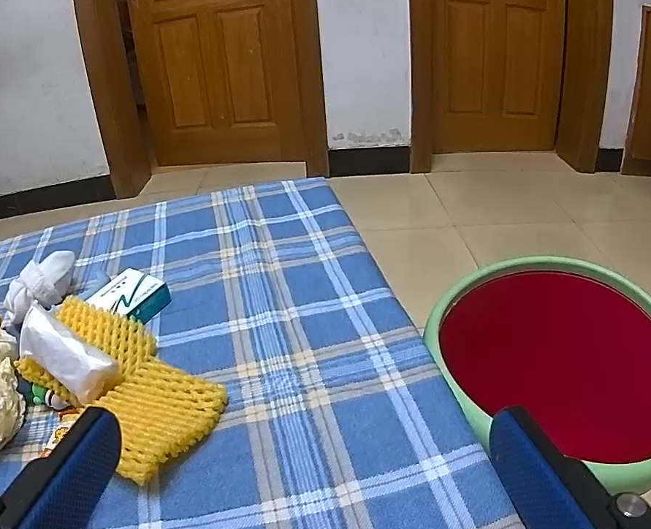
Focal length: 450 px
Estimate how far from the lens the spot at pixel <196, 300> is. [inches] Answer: 13.8 inches.
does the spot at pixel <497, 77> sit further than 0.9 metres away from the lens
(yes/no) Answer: Yes.
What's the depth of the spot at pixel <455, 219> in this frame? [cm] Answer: 157.6 centimetres.
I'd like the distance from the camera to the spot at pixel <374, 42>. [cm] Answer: 161.0 centimetres.
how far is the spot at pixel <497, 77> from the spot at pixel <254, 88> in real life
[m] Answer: 1.153 metres.
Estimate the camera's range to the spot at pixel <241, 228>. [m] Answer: 0.443 metres.
